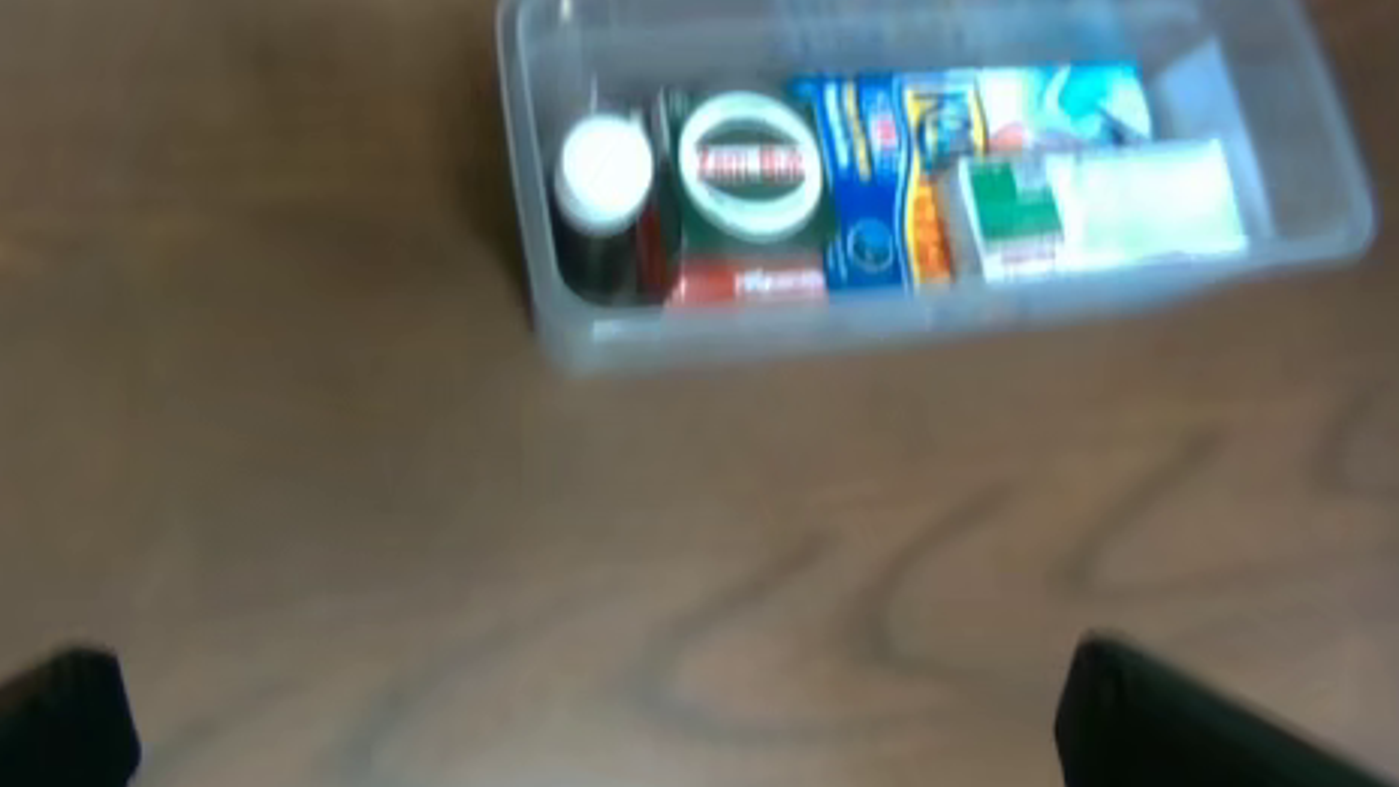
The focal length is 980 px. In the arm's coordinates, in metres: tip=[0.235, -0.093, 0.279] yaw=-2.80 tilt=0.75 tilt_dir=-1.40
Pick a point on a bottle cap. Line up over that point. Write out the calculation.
Bottle cap: at (607, 149)
Where the gripper would land: (448, 642)
Offset right in the picture ≈ 0.038 m
Offset up in the picture ≈ 0.148 m
Picture right, in the arm's axes = (cos(yaw), sin(yaw)) = (cos(-2.80), sin(-2.80)) = (-0.942, -0.335)
Picture up, in the arm's axes = (-sin(yaw), cos(yaw)) = (0.335, -0.942)
Move = offset right × picture right + offset up × picture up = 0.038 × (-0.942, -0.335) + 0.148 × (0.335, -0.942) = (0.014, -0.152) m
Goal = tip + move = (0.235, -0.093) + (0.014, -0.152) = (0.249, -0.245) m
Distance to move = √(0.014² + (-0.152)²) = 0.153 m
Lined up already (within 0.02 m)? 0.153 ≥ 0.02, so no
